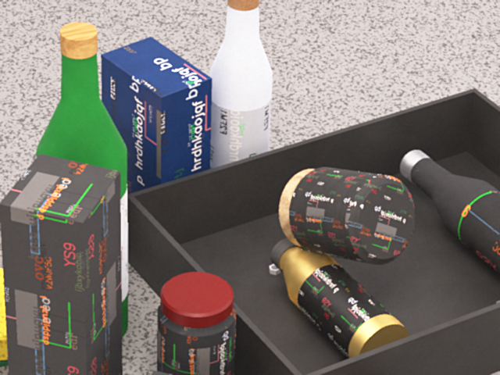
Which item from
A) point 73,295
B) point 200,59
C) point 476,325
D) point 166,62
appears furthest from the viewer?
point 200,59

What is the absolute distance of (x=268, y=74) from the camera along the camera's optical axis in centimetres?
172.3

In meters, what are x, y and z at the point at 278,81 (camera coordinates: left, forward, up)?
(-0.031, 1.992, 0.116)

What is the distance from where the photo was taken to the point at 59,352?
1472 mm

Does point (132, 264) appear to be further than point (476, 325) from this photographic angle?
Yes

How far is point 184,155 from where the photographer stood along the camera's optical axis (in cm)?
170.3

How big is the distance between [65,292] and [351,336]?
27.0cm

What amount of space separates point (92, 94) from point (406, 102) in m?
0.565

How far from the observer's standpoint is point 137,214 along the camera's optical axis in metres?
1.660

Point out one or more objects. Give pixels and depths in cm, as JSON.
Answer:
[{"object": "box", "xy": [158, 112], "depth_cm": 166.0}]

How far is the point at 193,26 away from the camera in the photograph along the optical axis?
2086mm

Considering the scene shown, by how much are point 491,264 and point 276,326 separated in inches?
8.30

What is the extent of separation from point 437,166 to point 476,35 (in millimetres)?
359

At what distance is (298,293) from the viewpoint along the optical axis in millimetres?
1622

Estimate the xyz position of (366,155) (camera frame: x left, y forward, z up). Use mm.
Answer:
(-115, 1806, 31)

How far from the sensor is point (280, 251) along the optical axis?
5.467 ft

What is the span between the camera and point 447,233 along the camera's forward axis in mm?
1761

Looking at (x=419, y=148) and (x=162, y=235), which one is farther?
(x=419, y=148)
